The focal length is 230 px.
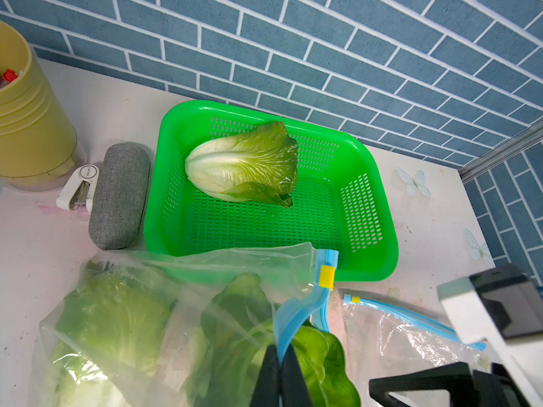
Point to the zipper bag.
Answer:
[191,275]

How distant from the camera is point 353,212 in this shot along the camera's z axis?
0.43 metres

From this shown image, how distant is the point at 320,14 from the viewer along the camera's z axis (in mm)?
378

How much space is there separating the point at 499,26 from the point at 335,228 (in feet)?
1.36

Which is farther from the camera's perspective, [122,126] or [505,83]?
[505,83]

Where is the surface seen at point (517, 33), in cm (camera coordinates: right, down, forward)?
(41.8, -27.0, 39.2)

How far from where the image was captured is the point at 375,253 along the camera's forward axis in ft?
1.19

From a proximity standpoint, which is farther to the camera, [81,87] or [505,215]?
[505,215]

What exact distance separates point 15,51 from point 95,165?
0.15 meters

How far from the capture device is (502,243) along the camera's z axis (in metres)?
0.60

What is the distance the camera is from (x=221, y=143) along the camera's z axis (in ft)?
1.16

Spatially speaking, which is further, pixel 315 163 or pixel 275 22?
pixel 315 163

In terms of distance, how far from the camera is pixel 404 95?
1.631 feet

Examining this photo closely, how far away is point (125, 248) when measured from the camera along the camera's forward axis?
1.075 feet

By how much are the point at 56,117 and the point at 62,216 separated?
0.415 feet

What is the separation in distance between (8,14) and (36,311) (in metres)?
0.43

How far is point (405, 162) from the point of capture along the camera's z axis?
25.39 inches

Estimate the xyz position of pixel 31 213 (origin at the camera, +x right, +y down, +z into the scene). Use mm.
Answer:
(-326, 13, 322)
